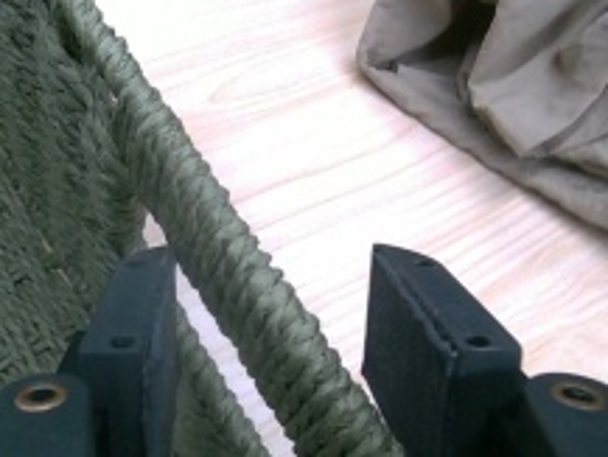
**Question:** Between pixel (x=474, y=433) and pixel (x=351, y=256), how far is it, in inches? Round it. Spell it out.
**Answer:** seven inches

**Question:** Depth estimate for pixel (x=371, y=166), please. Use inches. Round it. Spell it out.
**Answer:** eleven inches

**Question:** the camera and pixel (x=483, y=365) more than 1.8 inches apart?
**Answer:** yes

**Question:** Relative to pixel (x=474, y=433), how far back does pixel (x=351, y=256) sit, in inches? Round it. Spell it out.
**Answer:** seven inches

